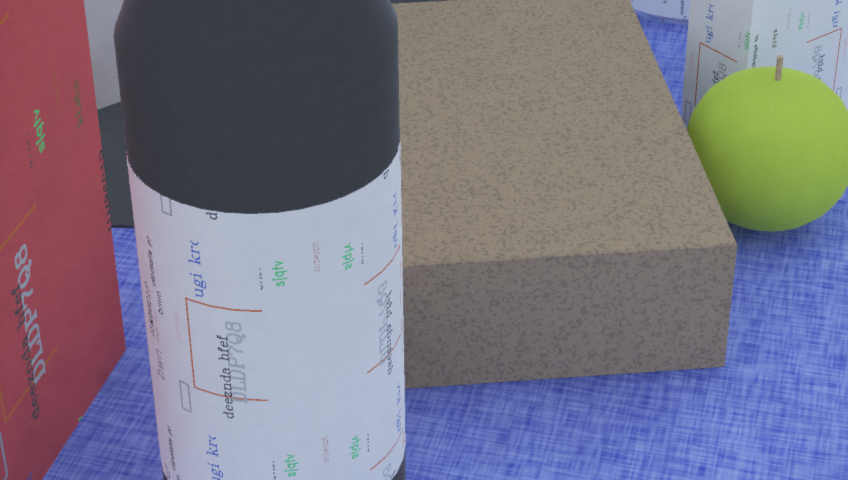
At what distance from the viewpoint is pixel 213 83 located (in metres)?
0.463

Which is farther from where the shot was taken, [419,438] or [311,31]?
[419,438]

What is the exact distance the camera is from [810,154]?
0.707m

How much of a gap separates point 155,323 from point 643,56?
0.300 m

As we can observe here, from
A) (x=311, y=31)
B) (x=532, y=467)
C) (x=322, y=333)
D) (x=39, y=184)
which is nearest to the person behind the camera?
(x=311, y=31)

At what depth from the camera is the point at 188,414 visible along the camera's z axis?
1.739 feet

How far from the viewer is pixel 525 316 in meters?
0.646

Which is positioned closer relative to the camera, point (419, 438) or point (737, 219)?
point (419, 438)

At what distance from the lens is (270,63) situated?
1.514 ft

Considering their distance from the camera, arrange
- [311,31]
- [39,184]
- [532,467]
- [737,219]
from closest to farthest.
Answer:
[311,31], [39,184], [532,467], [737,219]

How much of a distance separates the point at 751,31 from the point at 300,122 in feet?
1.079

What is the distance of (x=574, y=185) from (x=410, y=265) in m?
0.078

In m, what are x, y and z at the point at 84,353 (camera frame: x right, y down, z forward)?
(-0.118, 0.040, 0.643)

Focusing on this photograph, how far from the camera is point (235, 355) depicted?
1.669 feet

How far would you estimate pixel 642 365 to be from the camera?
664mm

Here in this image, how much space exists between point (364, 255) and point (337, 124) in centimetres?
4.5

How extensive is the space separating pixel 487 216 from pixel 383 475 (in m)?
0.132

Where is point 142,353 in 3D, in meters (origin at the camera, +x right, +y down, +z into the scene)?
(-0.104, 0.042, 0.681)

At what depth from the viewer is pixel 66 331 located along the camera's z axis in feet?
2.049

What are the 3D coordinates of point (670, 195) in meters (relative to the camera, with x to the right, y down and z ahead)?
(0.089, -0.016, 0.664)

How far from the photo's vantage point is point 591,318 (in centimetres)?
65.0

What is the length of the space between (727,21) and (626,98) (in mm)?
66

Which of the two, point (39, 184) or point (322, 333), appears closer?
point (322, 333)
